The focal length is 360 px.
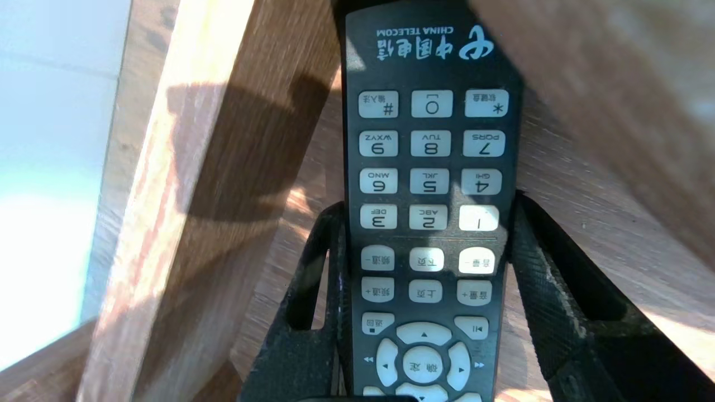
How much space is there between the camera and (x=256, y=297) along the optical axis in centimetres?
14.8

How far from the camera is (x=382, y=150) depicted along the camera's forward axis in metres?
0.094

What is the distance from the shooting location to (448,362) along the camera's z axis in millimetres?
102

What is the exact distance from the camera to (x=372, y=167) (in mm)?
95

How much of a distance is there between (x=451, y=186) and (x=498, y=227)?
16 millimetres

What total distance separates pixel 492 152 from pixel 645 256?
0.238 ft

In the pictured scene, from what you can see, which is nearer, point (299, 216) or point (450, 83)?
point (450, 83)

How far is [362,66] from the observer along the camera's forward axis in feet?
0.295

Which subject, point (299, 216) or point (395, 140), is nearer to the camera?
point (395, 140)

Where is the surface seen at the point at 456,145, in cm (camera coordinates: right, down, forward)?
(2.5, -1.4, 9.1)

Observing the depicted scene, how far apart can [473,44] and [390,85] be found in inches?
0.86

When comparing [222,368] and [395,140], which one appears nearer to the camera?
[395,140]

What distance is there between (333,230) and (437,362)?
0.159 ft

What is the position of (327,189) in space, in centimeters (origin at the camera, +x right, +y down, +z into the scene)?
(-1.2, -0.5, 13.6)

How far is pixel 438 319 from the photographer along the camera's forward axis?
10.0 centimetres

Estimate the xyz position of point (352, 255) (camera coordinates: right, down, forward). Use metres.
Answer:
(-0.002, 0.015, 0.100)

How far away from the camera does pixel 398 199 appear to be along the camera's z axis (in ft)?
0.315

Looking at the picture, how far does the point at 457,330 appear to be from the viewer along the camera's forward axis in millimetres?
100

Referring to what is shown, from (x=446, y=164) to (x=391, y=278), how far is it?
34 mm

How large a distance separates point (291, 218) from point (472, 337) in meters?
0.077

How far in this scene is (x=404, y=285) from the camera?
0.327 feet
